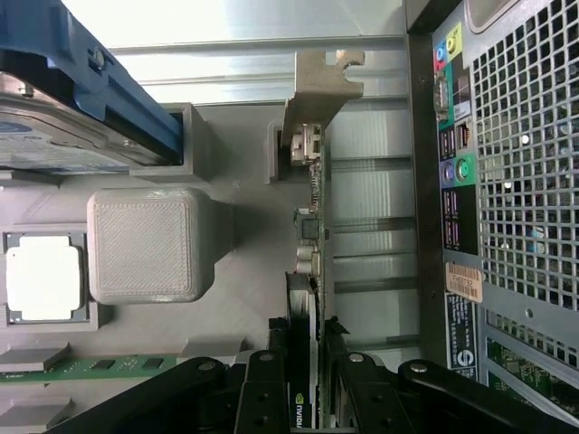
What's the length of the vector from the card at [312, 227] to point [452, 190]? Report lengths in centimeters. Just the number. 10.2
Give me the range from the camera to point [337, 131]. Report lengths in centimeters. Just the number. 23.4
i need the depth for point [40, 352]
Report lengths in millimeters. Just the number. 213
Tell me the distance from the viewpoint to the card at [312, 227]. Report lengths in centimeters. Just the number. 14.9
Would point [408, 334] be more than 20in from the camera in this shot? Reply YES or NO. NO
